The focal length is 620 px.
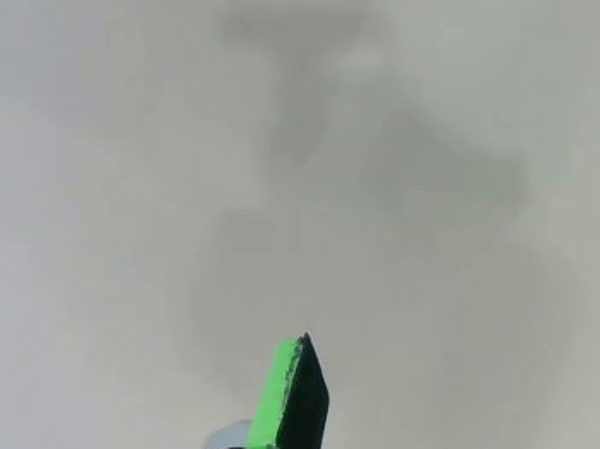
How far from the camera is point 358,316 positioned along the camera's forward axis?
1.144 feet

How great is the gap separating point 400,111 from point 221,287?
0.140 metres

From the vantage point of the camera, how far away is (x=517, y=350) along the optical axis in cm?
34.7

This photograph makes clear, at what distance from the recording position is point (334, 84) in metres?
0.311

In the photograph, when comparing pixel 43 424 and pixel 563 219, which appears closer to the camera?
pixel 563 219

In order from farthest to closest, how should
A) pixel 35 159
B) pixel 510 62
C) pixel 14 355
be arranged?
pixel 14 355, pixel 35 159, pixel 510 62

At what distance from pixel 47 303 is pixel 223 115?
0.166 m

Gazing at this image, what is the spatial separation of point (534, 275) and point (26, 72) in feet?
1.019

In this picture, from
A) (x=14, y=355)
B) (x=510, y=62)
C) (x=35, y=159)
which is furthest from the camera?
(x=14, y=355)

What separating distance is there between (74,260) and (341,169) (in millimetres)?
168

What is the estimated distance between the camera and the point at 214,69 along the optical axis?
0.315 meters

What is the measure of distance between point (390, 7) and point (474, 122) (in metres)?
0.074

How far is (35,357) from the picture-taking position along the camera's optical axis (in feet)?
1.251

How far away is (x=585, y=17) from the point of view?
11.28 inches

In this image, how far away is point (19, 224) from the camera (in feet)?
1.159

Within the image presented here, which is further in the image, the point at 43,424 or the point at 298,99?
the point at 43,424

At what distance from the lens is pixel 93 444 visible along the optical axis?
397mm

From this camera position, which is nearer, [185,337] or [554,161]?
[554,161]

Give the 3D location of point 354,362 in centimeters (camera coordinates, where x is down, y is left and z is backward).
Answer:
(8.1, -3.1, -35.8)

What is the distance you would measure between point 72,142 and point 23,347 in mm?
145

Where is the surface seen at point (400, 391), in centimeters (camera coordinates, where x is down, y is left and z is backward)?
(10.1, -5.8, -36.1)

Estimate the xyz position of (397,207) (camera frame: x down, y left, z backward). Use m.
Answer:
(-0.009, -0.052, -0.327)

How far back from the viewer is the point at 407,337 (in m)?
0.350
